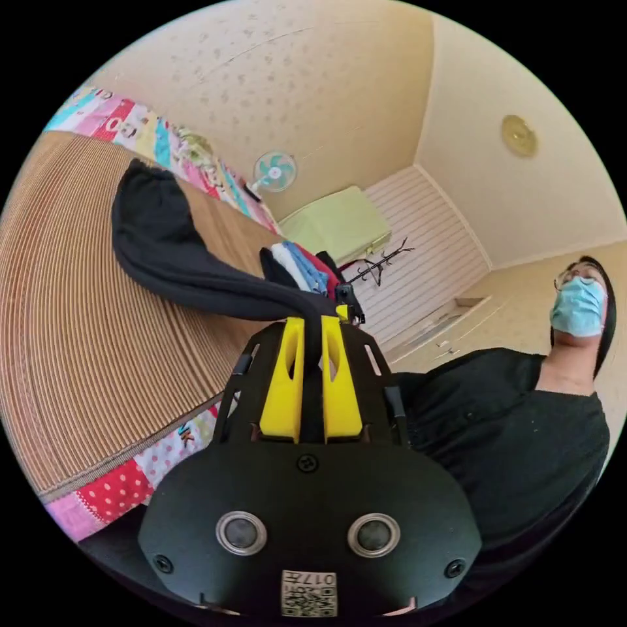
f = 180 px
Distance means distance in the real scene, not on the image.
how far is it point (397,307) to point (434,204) 6.1 ft
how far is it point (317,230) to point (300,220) 0.9 ft
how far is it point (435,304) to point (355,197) 6.5 ft
